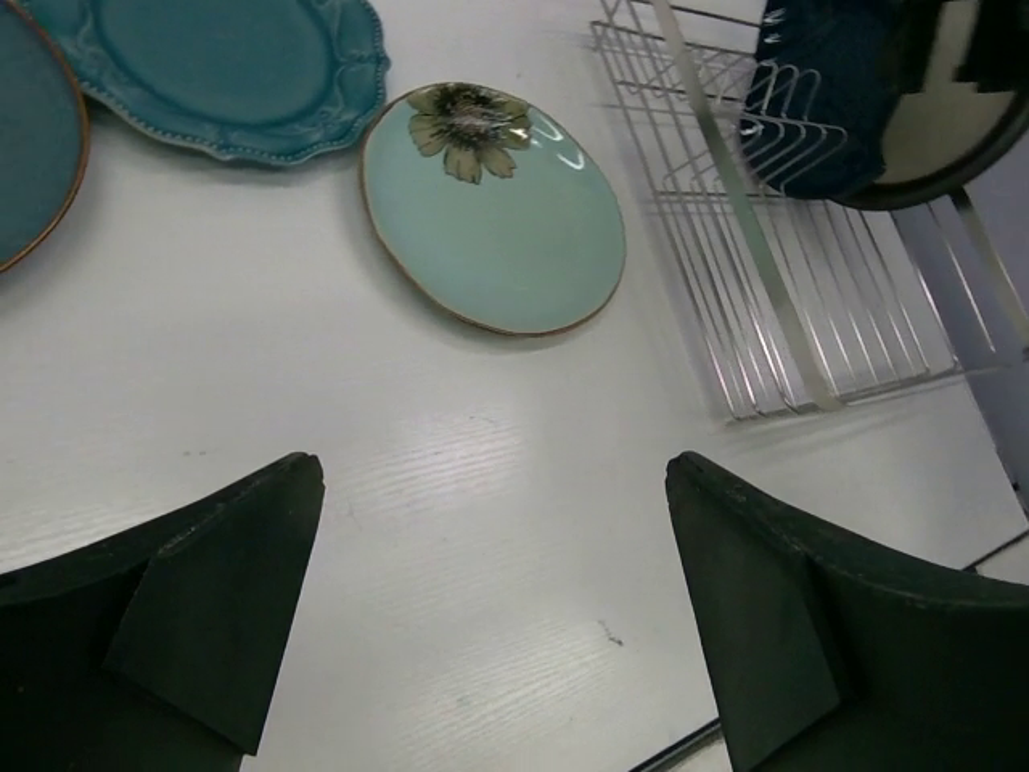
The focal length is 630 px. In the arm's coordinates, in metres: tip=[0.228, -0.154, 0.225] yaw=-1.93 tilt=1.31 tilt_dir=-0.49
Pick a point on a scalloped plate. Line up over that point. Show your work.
Scalloped plate: pixel (262, 81)
Spot straight below the gripper: (331, 568)
Offset right in the image: about -0.078 m
Offset up in the image: about 0.292 m
Image right, in the arm's axes = (cos(yaw), sin(yaw)) = (cos(-1.93), sin(-1.93)) = (-0.352, -0.936)
Image up, in the arm's axes = (-sin(yaw), cos(yaw)) = (0.936, -0.352)
Move = offset right * image right + offset up * image up = -0.078 * (-0.352, -0.936) + 0.292 * (0.936, -0.352) = (0.301, -0.030) m
New position = tip + move = (0.228, -0.154) + (0.301, -0.030) = (0.529, -0.184) m
Length of the move = sqrt(0.301^2 + (-0.030)^2) = 0.302 m
Already lined up (within 0.02 m)? 0.302 >= 0.02, so no
